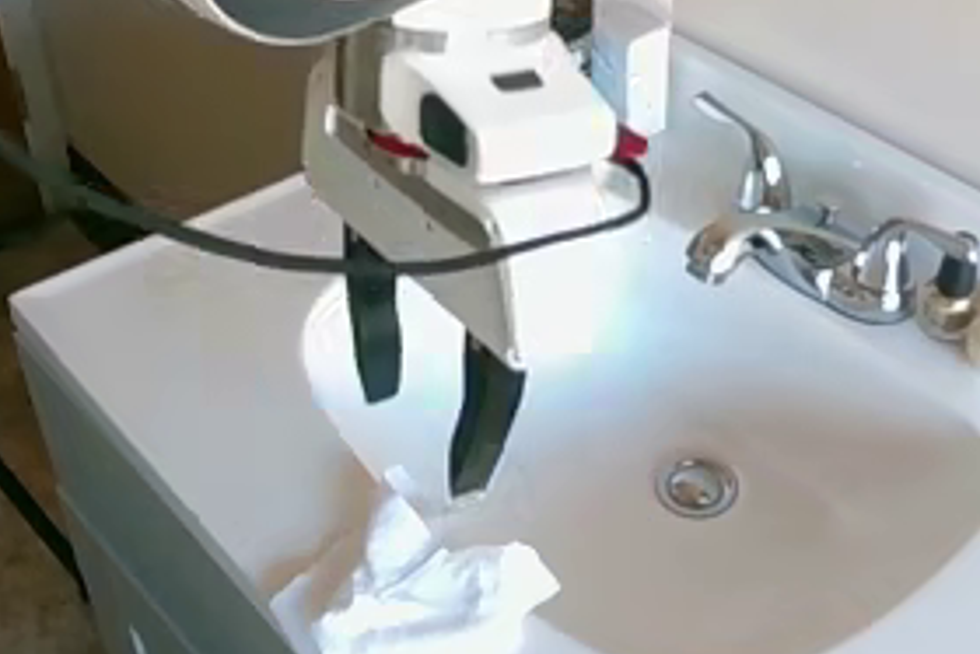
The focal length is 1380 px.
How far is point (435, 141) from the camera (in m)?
0.53
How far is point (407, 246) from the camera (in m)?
0.60
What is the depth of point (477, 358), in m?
0.58
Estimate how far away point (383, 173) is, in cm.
60.9
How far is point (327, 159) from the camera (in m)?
0.65
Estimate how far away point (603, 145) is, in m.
0.54
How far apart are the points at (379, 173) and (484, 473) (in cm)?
14.4
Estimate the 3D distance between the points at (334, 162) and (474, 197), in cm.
14.3
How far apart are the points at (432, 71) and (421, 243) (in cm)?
9.0
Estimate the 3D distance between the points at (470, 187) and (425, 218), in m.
0.06
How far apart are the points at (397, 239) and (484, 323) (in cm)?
7.4
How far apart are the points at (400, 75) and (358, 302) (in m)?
0.17
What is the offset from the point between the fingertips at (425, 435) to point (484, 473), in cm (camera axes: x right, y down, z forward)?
3.3, 1.1, -3.5
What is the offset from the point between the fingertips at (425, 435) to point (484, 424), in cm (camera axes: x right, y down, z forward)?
3.5, -1.5, -5.6
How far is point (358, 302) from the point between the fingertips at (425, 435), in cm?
7.2
